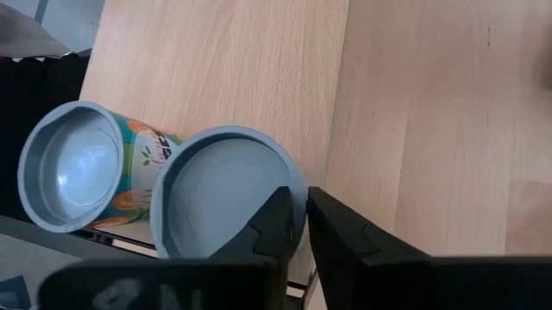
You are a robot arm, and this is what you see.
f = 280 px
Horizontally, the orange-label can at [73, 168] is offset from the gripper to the left.
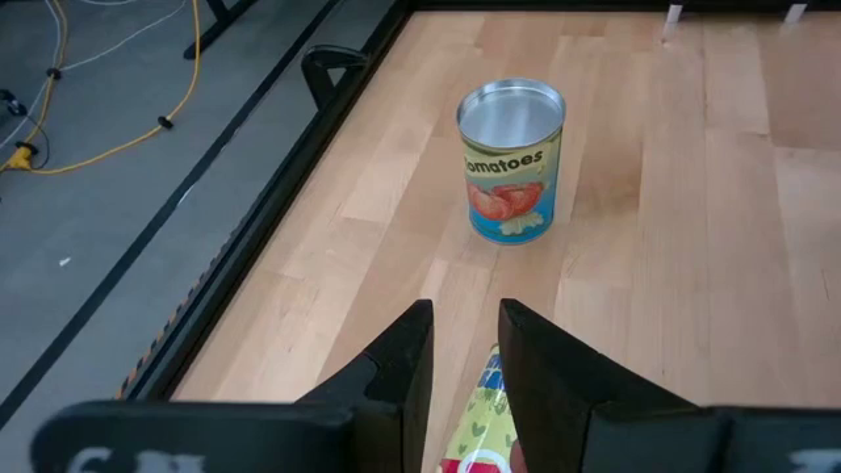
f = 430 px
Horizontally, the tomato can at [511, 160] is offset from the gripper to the right.
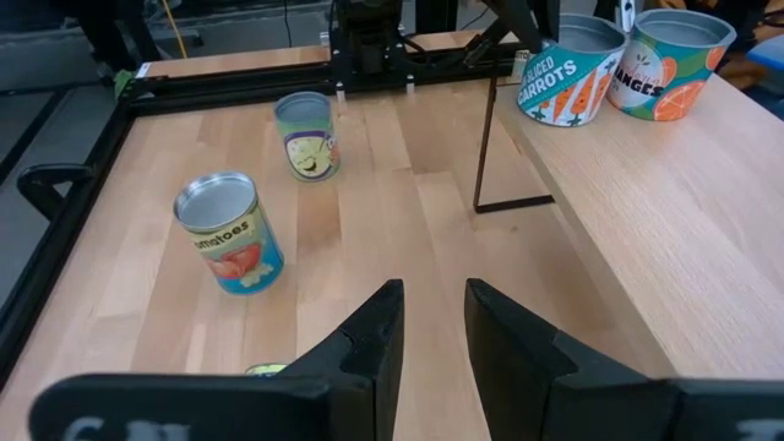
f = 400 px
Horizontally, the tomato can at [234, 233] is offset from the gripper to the left.
